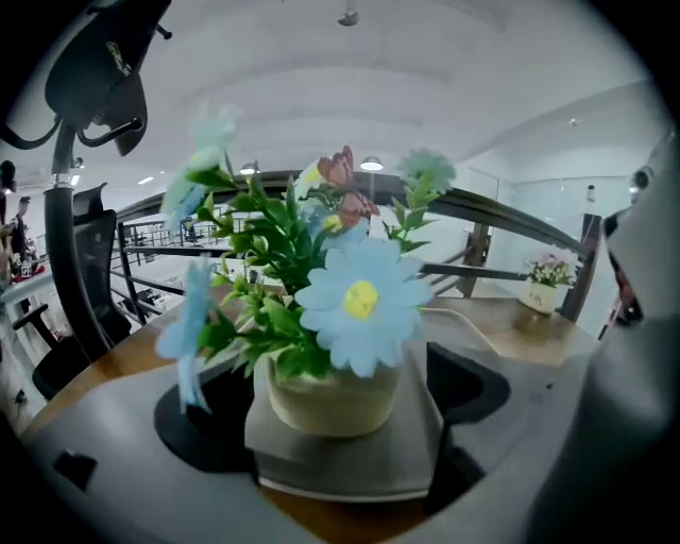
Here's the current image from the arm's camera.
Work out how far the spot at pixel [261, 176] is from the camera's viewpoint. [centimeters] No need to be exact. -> 38 centimeters
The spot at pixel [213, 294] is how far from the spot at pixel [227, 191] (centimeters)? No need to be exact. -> 31 centimeters
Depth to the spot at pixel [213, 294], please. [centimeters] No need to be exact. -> 29 centimeters
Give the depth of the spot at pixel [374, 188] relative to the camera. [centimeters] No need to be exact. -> 38 centimeters
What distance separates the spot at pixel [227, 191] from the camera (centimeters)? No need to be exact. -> 39 centimeters
